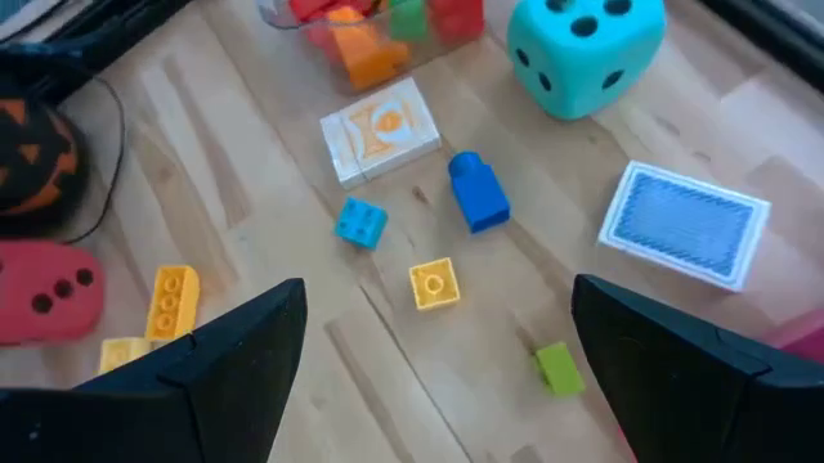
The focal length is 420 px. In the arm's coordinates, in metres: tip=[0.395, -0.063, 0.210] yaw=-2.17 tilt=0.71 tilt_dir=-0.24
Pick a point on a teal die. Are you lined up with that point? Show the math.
Teal die: at (586, 52)
Where the gripper would land if it went straight down: (508, 335)
Error right in the image ~ 0.064 m
Error up in the image ~ 0.171 m
Image right, in the arm's axes = (cos(yaw), sin(yaw)) = (cos(-2.17), sin(-2.17)) = (-0.564, -0.826)
Image up, in the arm's axes = (-sin(yaw), cos(yaw)) = (0.826, -0.564)
Move = error right * image right + error up * image up = 0.064 * (-0.564, -0.826) + 0.171 * (0.826, -0.564) = (0.105, -0.149) m
Goal = tip + move = (0.395, -0.063) + (0.105, -0.149) = (0.500, -0.212) m
Length of the move = sqrt(0.105**2 + (-0.149)**2) = 0.182 m
Lined up (within 0.02 m)? 0.182 >= 0.02, so no
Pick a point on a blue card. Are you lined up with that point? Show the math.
Blue card: at (686, 221)
Where the gripper would land if it went straight down: (508, 335)
Error right in the image ~ 0.123 m
Error up in the image ~ 0.073 m
Image right, in the arm's axes = (cos(yaw), sin(yaw)) = (cos(-2.17), sin(-2.17)) = (-0.564, -0.826)
Image up, in the arm's axes = (-sin(yaw), cos(yaw)) = (0.826, -0.564)
Move = error right * image right + error up * image up = 0.123 * (-0.564, -0.826) + 0.073 * (0.826, -0.564) = (-0.009, -0.143) m
Goal = tip + move = (0.395, -0.063) + (-0.009, -0.143) = (0.386, -0.206) m
Length of the move = sqrt((-0.009)**2 + (-0.143)**2) = 0.143 m
Lined up (within 0.02 m)? 0.143 >= 0.02, so no
